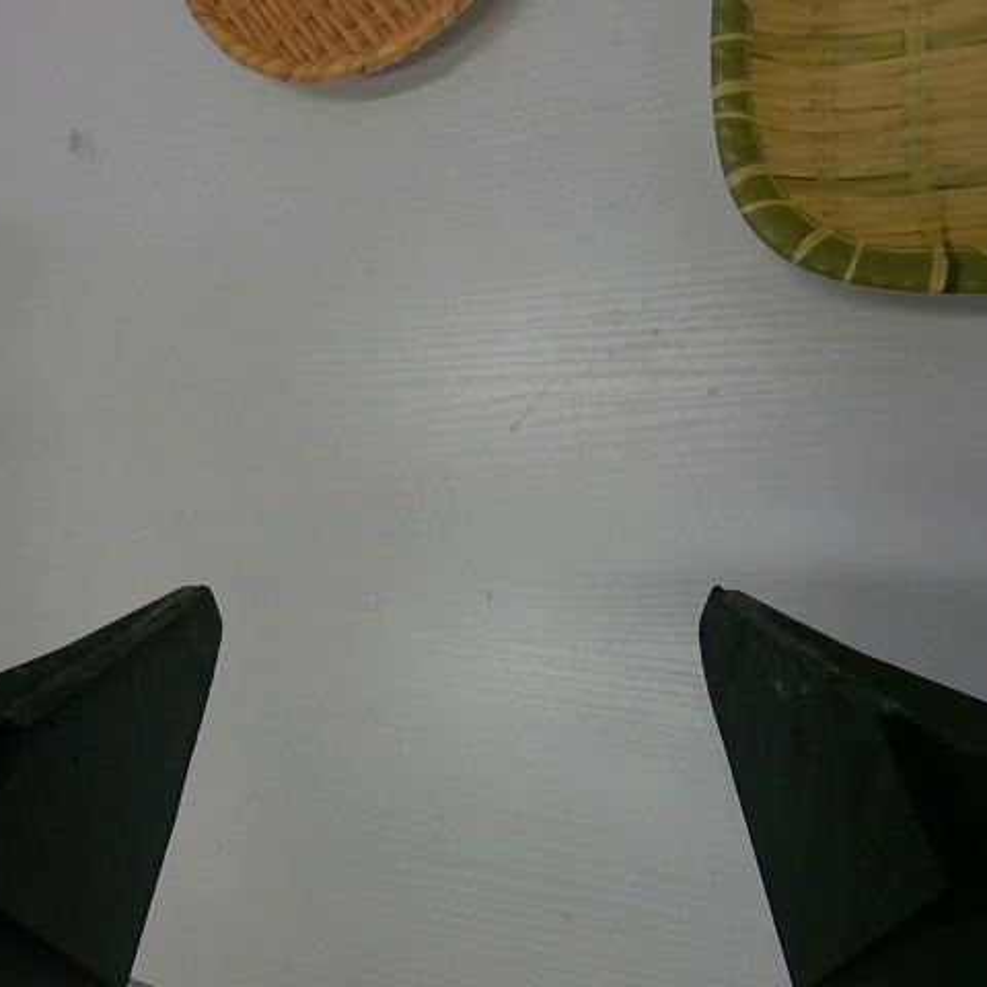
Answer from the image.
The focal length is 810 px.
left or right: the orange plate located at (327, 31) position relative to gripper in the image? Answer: left
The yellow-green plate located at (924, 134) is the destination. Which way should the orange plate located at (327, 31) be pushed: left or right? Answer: right
